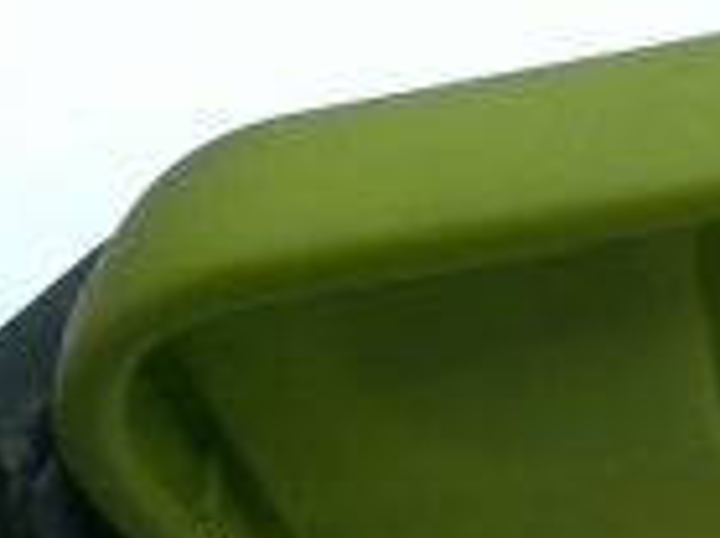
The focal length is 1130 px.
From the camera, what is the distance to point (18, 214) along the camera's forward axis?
0.971ft

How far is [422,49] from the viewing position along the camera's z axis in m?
0.361

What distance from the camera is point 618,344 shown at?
75mm

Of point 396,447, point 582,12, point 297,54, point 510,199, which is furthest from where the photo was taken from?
point 582,12

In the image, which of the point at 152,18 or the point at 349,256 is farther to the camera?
the point at 152,18

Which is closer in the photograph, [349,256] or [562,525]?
[349,256]

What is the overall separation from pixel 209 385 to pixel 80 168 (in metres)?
0.241

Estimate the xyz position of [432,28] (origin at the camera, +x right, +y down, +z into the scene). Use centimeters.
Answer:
(2.4, -7.9, 37.0)

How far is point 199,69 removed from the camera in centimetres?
34.3

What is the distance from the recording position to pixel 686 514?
0.276ft

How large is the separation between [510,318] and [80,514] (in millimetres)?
29

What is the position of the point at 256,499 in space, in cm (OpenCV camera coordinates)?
(-0.7, 1.6, 8.3)

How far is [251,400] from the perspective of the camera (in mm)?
79

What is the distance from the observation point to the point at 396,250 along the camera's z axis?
60 mm

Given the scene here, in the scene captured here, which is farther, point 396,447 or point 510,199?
point 396,447

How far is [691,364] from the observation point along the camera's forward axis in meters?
0.076

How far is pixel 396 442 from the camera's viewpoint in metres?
0.081

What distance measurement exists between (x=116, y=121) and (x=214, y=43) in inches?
1.77

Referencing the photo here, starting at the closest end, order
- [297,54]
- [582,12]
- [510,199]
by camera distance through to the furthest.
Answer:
1. [510,199]
2. [297,54]
3. [582,12]

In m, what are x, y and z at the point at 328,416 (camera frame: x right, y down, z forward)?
(-0.002, 0.010, 0.080)
